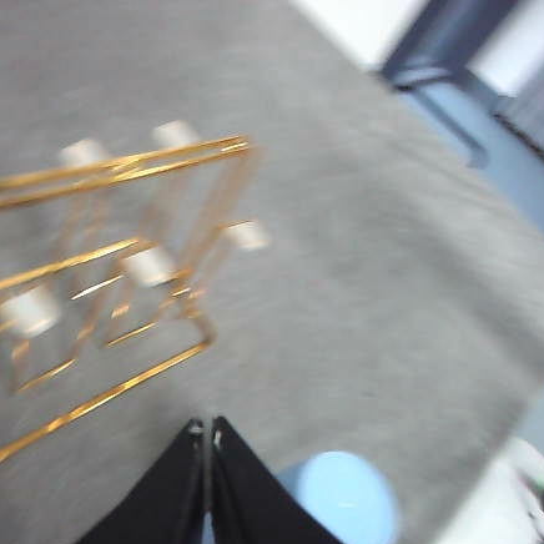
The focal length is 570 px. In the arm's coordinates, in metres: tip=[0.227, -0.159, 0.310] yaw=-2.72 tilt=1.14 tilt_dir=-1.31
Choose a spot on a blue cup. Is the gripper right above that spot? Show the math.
Blue cup: at (344, 500)
Going straight down, the gripper lands: below the image
Gap right in the image ≈ 0.124 m
Gap up in the image ≈ 0.065 m
Image right, in the arm's axes = (cos(yaw), sin(yaw)) = (cos(-2.72), sin(-2.72)) = (-0.912, -0.409)
Image up, in the arm's axes = (-sin(yaw), cos(yaw)) = (0.409, -0.912)
Move = gap right × image right + gap up × image up = 0.124 × (-0.912, -0.409) + 0.065 × (0.409, -0.912) = (-0.087, -0.110) m
Target = tip + move = (0.227, -0.159) + (-0.087, -0.110) = (0.140, -0.269) m
Length of the move = √((-0.087)² + (-0.110)²) = 0.140 m
Lined up (within 0.02 m)? 0.140 ≥ 0.02, so no
